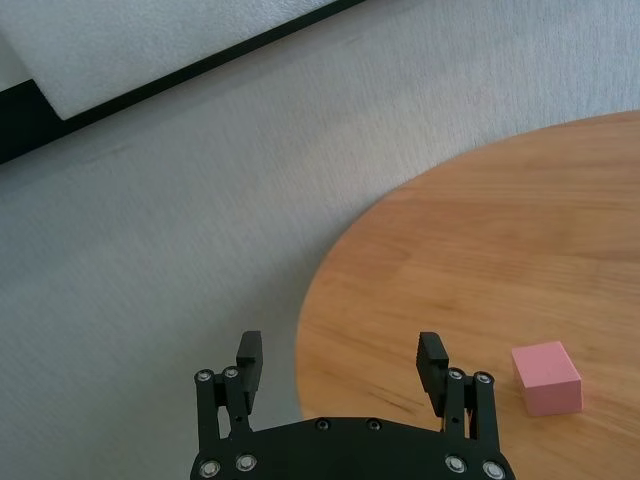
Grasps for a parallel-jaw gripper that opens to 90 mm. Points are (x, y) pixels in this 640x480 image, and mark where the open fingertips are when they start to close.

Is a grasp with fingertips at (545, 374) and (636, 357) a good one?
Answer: No

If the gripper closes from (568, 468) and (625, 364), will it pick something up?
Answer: No

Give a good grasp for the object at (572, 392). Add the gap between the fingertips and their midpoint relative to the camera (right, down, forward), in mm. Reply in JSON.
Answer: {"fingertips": [[501, 393], [591, 381]], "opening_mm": 53, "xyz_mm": [146, 91, 248]}

